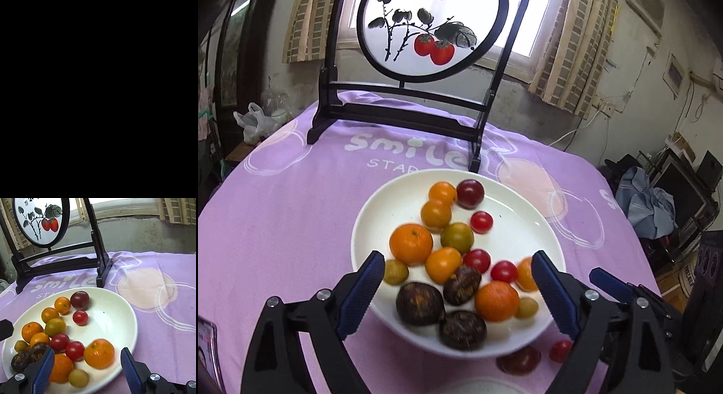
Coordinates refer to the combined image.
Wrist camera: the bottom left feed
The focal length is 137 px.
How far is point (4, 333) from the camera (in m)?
0.117
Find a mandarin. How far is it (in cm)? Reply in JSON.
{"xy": [99, 353], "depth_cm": 17.6}
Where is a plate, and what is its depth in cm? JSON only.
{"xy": [109, 308], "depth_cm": 27.4}
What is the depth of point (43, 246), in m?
0.412
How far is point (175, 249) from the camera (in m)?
0.759
